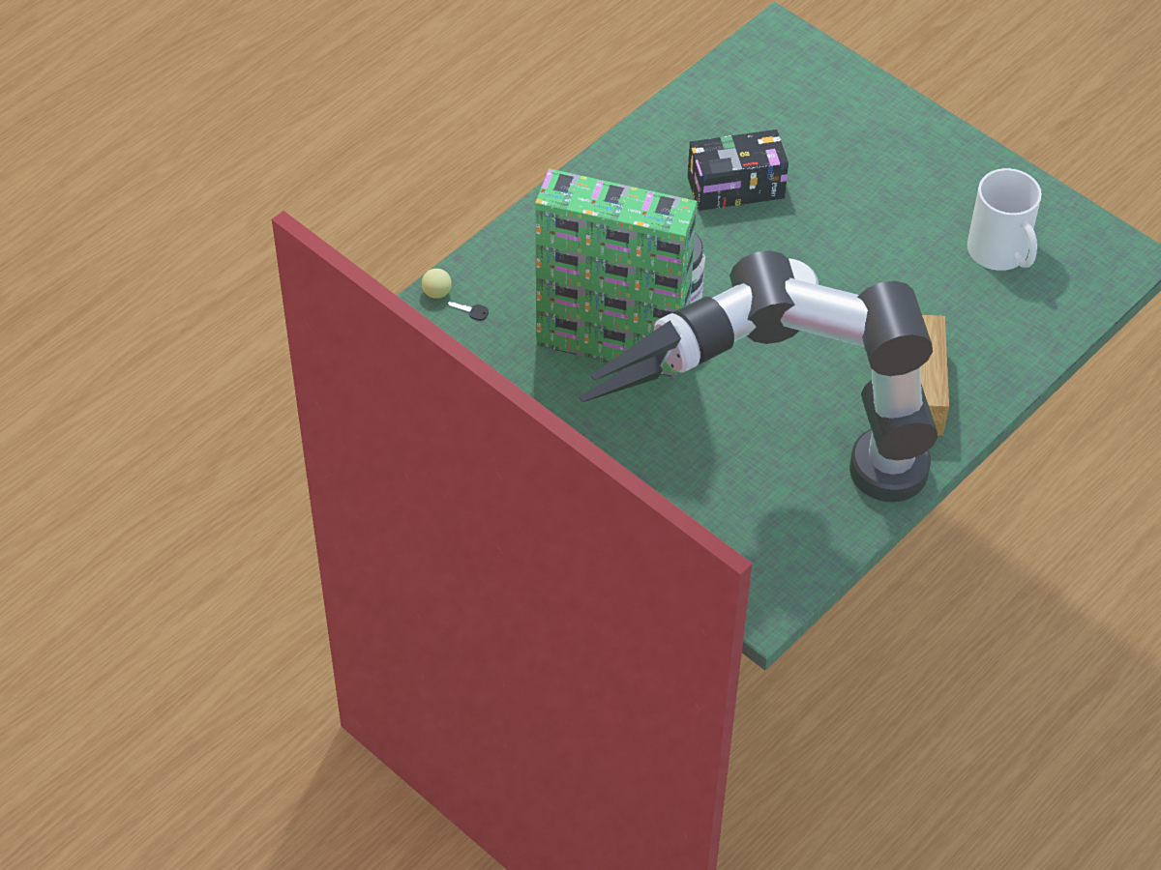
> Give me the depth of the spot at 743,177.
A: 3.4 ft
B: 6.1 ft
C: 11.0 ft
C
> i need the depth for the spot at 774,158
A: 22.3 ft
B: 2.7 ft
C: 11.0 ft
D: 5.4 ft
C
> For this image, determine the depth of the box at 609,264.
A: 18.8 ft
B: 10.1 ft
B
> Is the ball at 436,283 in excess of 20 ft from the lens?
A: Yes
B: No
B
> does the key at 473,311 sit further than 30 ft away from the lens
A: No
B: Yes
A
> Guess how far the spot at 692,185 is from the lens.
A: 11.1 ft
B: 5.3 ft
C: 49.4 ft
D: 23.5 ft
A
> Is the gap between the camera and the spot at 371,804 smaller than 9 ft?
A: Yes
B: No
B
